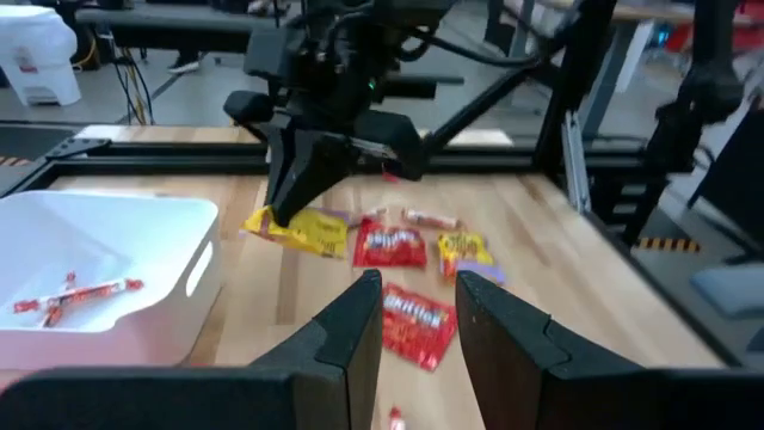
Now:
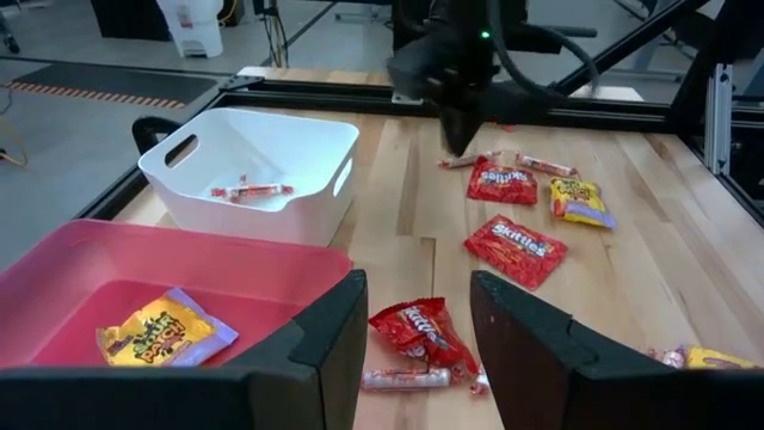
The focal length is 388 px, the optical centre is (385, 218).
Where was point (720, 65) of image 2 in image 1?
[568, 111]
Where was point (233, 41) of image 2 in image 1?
[94, 86]
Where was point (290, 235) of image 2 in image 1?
[130, 356]
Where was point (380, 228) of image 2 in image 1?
[255, 320]
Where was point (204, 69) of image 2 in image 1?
[57, 119]
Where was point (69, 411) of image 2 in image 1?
on the gripper
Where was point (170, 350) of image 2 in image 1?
out of view
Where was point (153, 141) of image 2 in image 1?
out of view
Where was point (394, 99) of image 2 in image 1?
[268, 158]
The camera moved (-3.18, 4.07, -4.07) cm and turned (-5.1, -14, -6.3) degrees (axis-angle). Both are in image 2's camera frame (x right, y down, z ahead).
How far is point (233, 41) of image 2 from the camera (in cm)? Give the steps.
Match in image 1: (94, 86)
Lens distortion: small
With the camera's turn undone = (94, 86) rotated by (5.1, 14, 6.3) degrees = (230, 43)
Disparity in x = 230 - 233 = -3 px, too small to triangulate
Depth: about 362.8 cm
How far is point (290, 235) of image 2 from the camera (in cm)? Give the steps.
Match in image 1: (130, 356)
Lens distortion: small
With the camera's turn undone = (130, 356) rotated by (5.1, 14, 6.3) degrees = (243, 285)
Disparity in y = 285 - 235 = 50 px
Pixels from centre = 285 - 218 = 67 px
Depth = (focal length * move down - pixels from centre * move ahead) / disparity = (388 * 4.07 - 67 * (-4.07)) / 50 = (1579.16 - (-272.69)) / 50 = 1851.85 / 50 = 37.0 cm
